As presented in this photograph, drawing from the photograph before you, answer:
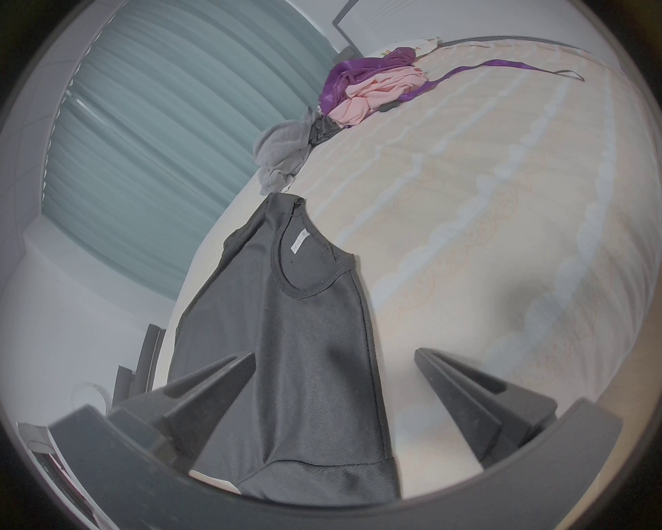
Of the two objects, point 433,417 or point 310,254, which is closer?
point 433,417

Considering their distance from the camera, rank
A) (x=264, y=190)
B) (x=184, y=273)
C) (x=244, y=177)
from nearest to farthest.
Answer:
(x=264, y=190) → (x=244, y=177) → (x=184, y=273)

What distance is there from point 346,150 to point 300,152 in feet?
0.598

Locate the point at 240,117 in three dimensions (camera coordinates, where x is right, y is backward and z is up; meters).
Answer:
(-0.703, -1.064, 1.149)

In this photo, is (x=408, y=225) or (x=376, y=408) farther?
(x=408, y=225)

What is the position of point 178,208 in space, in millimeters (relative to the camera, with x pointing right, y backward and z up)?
(-1441, -1339, 535)

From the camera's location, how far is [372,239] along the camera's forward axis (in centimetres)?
14.8

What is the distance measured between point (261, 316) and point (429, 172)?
0.718 feet

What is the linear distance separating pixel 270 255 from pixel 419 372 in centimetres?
21.1

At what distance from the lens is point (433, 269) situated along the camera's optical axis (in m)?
0.102

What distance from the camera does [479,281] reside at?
0.081 metres

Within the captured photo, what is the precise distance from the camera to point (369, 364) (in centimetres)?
9.5

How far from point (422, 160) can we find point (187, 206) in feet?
6.327

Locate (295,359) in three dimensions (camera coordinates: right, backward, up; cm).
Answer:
(-2.8, -13.4, -7.7)

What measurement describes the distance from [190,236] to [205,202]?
441 millimetres

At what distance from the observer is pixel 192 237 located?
156.9 cm

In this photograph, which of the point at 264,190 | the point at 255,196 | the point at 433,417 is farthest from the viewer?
the point at 255,196

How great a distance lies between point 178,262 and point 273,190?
211.2 cm

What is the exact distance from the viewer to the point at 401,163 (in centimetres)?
17.2

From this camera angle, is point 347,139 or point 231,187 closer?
point 347,139

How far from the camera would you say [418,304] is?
9.9 centimetres

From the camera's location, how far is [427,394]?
7.1 cm

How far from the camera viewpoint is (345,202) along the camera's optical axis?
201mm
